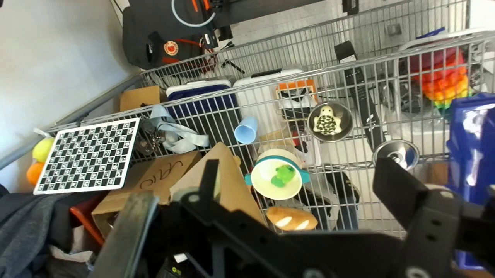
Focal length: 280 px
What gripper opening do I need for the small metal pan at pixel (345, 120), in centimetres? 9.3 cm
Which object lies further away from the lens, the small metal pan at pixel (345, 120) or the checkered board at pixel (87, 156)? the checkered board
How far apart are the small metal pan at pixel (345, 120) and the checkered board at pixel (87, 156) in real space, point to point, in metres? 0.678 m
